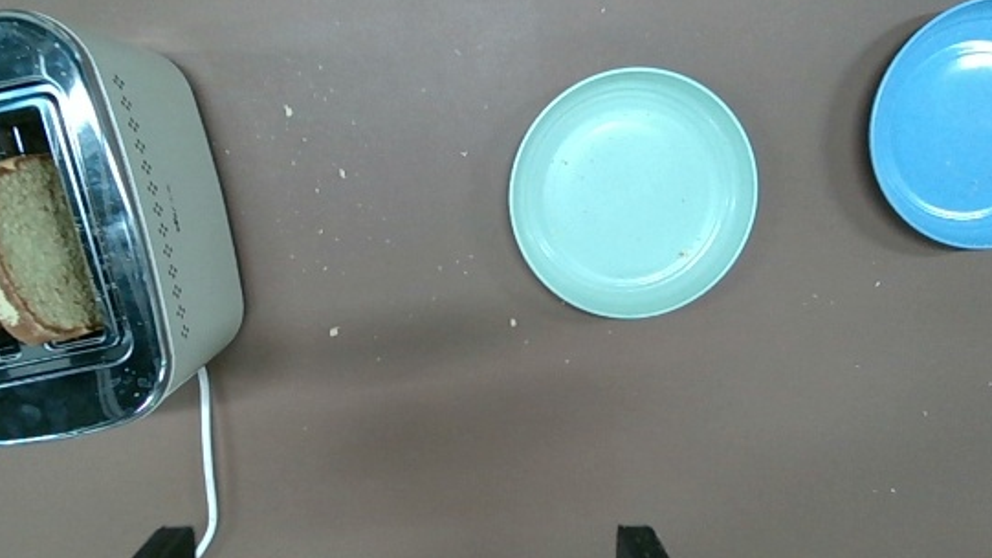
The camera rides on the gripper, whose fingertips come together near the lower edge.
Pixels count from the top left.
[INFO] the toaster at (162, 219) fingertip range: 341 mm.
